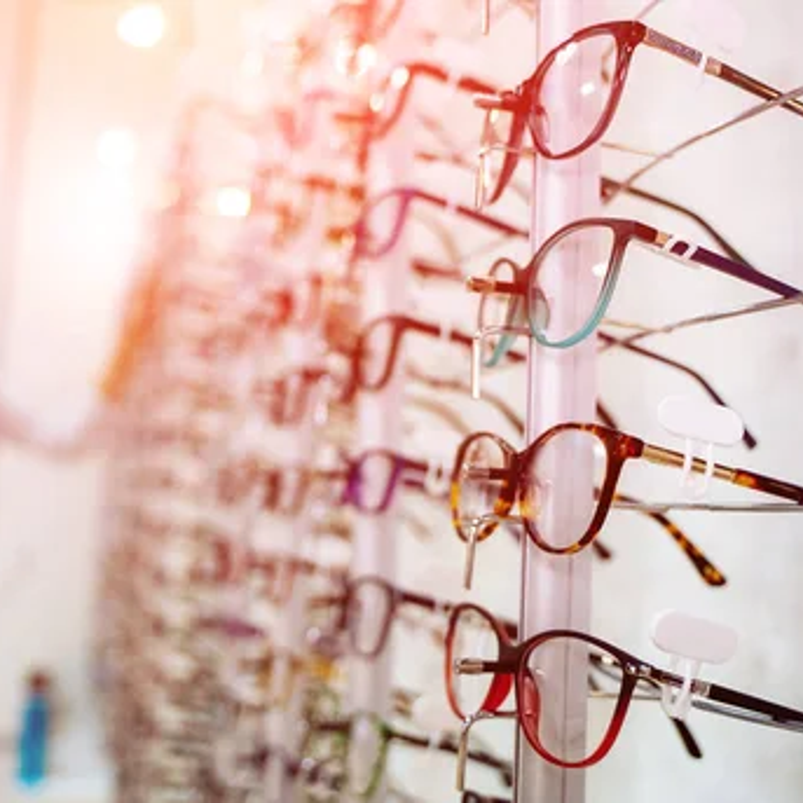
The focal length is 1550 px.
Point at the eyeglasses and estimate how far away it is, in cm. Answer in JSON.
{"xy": [595, 495], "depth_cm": 54.3}
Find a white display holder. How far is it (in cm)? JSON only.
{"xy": [698, 436], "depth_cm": 46.4}
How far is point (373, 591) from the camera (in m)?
0.682
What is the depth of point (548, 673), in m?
0.508
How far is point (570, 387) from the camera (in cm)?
51.9
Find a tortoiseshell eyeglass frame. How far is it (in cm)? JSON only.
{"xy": [666, 457], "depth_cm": 46.9}
